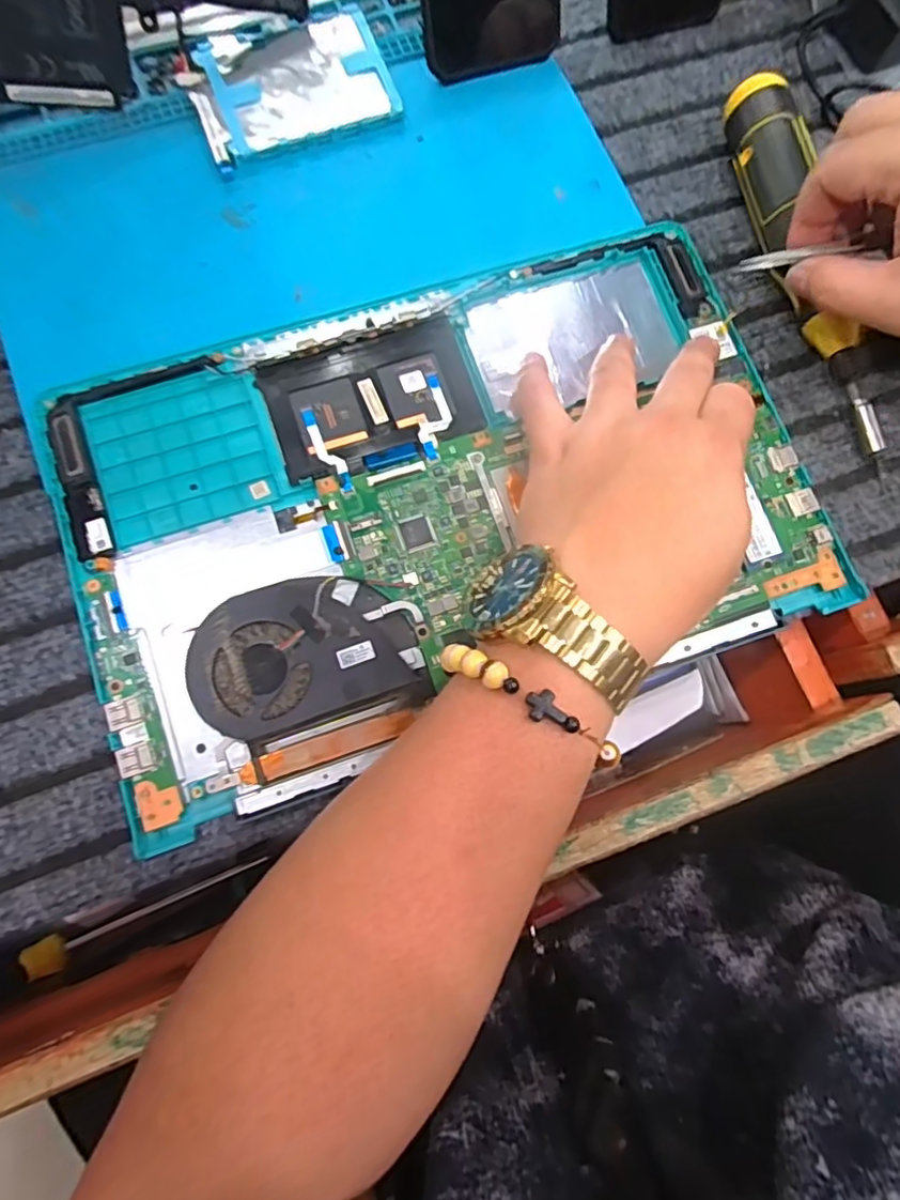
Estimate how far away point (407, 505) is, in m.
0.312
